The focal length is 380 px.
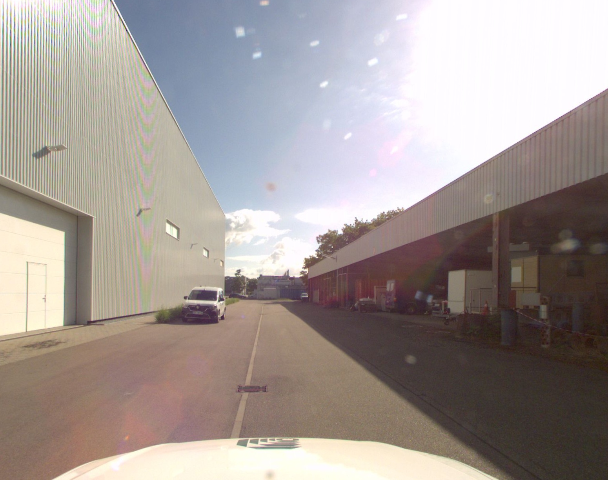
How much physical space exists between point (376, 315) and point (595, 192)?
11746 mm

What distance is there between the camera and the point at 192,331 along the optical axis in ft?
45.8

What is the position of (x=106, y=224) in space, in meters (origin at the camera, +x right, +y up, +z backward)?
(-8.85, 0.71, -16.28)

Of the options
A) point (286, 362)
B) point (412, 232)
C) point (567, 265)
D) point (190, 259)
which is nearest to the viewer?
point (286, 362)

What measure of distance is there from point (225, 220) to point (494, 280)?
5529 cm

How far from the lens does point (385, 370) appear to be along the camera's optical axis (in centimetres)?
714

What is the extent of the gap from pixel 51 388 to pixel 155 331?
8.43 m

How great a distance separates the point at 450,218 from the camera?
51.6 feet

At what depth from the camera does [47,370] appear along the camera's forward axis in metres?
6.35

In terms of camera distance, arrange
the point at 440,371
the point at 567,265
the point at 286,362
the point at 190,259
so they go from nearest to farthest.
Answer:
the point at 440,371
the point at 286,362
the point at 567,265
the point at 190,259

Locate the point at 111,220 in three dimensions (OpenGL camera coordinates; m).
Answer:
(-8.91, 0.88, -16.91)

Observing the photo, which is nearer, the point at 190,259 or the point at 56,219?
the point at 56,219

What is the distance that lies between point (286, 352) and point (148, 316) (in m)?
13.7

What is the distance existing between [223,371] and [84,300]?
10408mm

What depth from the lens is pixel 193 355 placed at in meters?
8.81

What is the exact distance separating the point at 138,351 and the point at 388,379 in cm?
618

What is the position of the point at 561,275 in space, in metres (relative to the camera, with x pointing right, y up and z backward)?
(8.50, -1.28, -13.72)

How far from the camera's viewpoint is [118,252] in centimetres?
1751

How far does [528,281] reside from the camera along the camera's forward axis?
46.6 feet

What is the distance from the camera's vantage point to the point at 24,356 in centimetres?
740

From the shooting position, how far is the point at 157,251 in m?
24.1

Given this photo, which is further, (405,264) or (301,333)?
(405,264)

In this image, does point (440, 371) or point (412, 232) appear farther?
point (412, 232)
